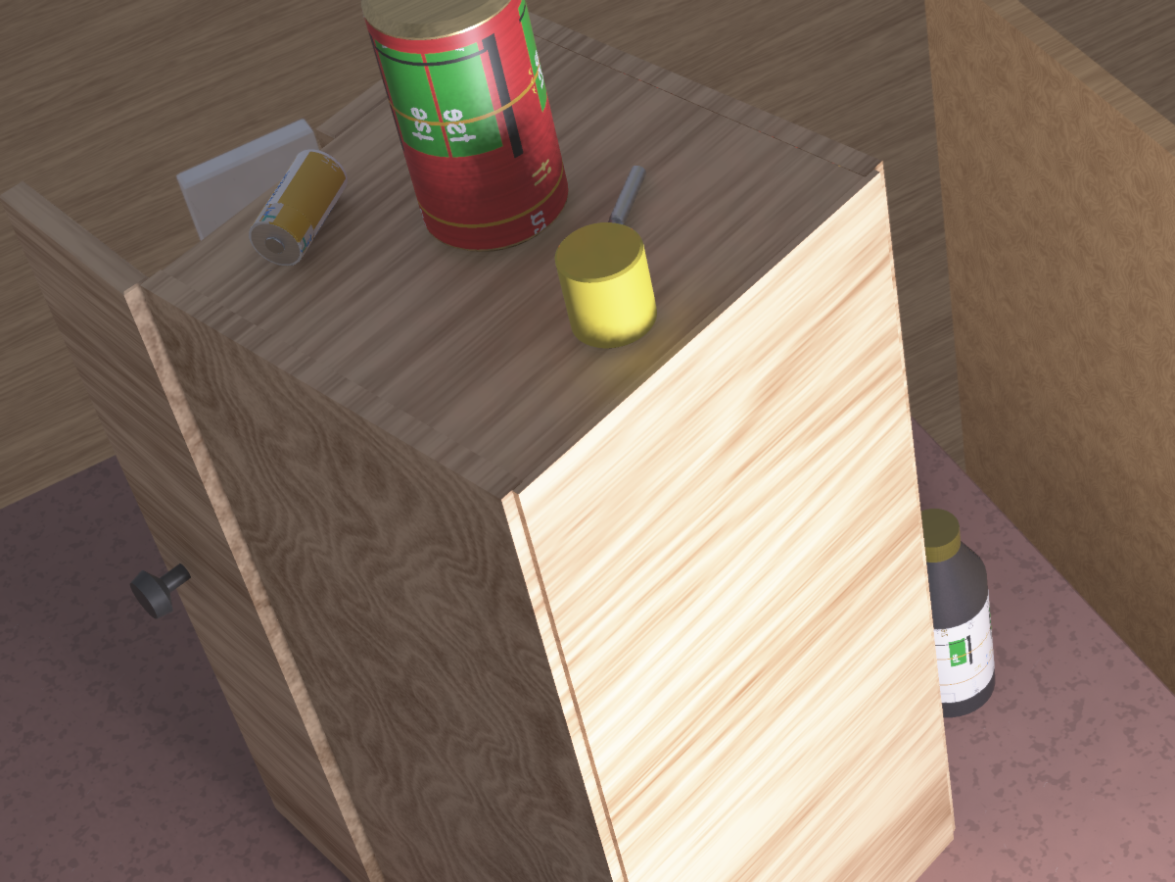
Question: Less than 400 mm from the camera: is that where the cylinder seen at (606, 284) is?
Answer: No.

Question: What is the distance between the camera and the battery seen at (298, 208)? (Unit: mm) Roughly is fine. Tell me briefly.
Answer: Roughly 1040 mm.

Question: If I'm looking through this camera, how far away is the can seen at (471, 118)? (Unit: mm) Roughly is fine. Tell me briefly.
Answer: About 977 mm from the camera.

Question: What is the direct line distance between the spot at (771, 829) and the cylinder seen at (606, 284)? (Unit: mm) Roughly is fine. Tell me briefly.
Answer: About 372 mm apart.

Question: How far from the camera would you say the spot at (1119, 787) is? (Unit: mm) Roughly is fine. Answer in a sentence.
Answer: I'd estimate 1383 mm.

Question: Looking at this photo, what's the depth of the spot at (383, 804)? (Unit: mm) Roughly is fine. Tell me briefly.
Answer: Maybe 1296 mm.

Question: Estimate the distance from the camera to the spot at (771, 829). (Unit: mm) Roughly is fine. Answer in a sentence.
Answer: It's about 1203 mm away.

